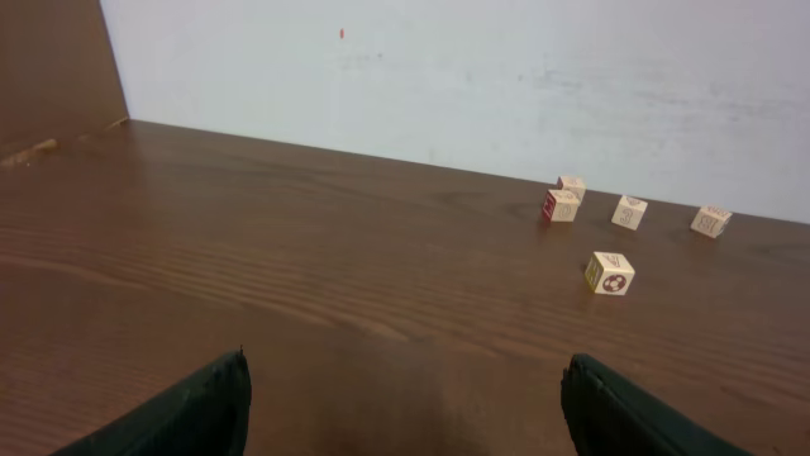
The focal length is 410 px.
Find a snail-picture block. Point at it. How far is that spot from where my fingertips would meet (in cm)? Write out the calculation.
Where the fingertips would meet: pixel (404, 374), depth ~ 9.5 cm
Snail-picture block: pixel (561, 204), depth ~ 49.6 cm
Ahead = object depth - fingertip depth = 49.6 - 9.5 = 40.1 cm
Right of the fingertips ~ 18.5 cm
Down from the fingertips ~ -6.4 cm
Total distance = sqrt(ahead**2 + right**2 + down**2) = sqrt(40.1**2 + 18.5**2 + (-6.4)**2) = 44.6 cm
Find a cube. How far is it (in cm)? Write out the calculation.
Location: (609, 272)
Edge pixels: (607, 294), (611, 254)
Size in pixels = sqrt((611 - 607)**2 + (294 - 254)**2) = 40 px
Actual size ~ 3.9 cm
Depth = focal length * actual size / size in pixels = 410 * 3.9 / 40 = 40.0 cm
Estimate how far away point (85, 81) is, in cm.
57.9
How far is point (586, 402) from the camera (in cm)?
8.3
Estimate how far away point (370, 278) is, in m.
0.383
